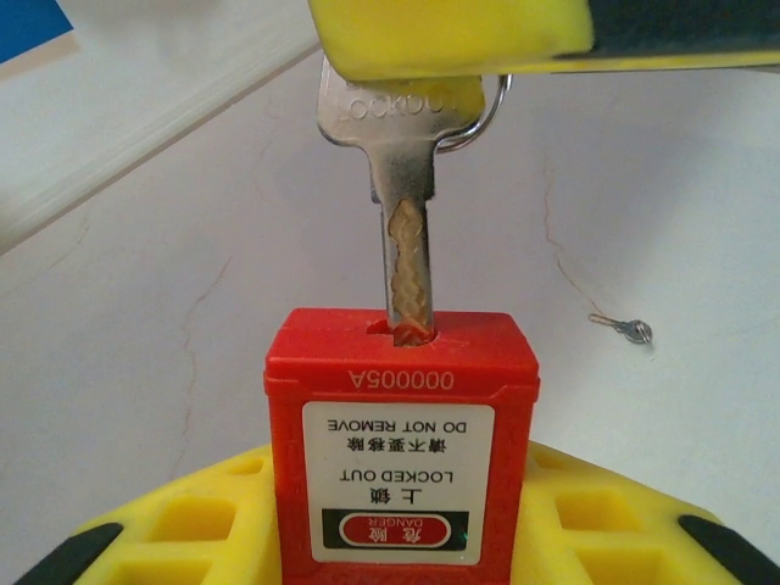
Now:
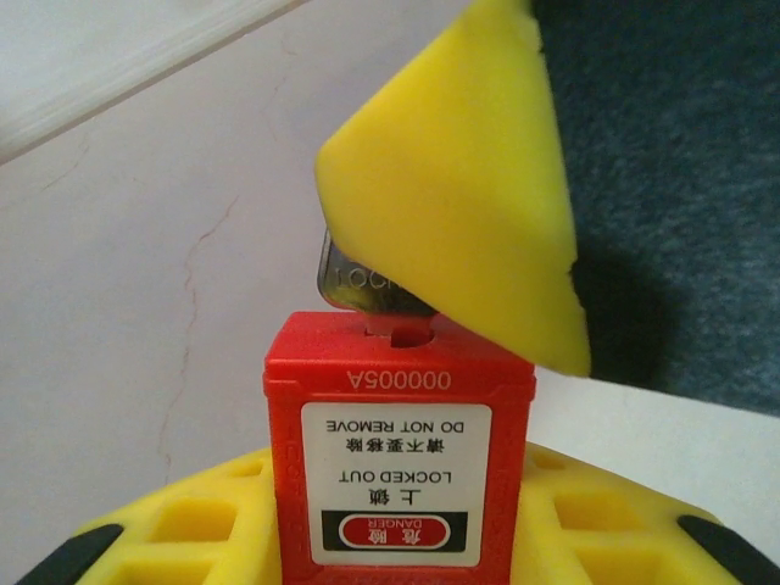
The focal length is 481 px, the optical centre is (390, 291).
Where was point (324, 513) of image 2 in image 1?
moved
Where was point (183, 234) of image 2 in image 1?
[180, 299]
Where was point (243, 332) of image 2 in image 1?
[241, 388]
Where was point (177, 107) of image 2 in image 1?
[171, 179]
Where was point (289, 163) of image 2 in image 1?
[278, 221]
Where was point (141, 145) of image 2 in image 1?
[139, 218]
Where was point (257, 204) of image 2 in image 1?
[249, 263]
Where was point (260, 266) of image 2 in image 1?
[254, 322]
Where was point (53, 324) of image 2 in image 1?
[59, 398]
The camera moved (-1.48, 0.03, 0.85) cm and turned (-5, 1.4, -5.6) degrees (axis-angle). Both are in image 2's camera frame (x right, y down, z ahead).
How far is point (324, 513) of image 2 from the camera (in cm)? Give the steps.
In image 1: it moved, so can't triangulate
Estimated depth ≈ 7.2 cm
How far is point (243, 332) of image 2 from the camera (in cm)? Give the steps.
In image 1: (241, 388)
Lens distortion: small
With the camera's turn undone = (241, 388) rotated by (5, -1.4, 5.6) degrees = (223, 330)
Parallax in x = 223 − 243 = -20 px
Pixels from centre = 223 − 390 = -167 px
Depth = (focal length × move right − pixels from centre × move ahead) ÷ parallax = (481 × (-1.48) − (-167) × 0.85) ÷ (-20) = (-711.88 − (-141.95)) ÷ (-20) = -569.93 ÷ (-20) = 28.5 cm
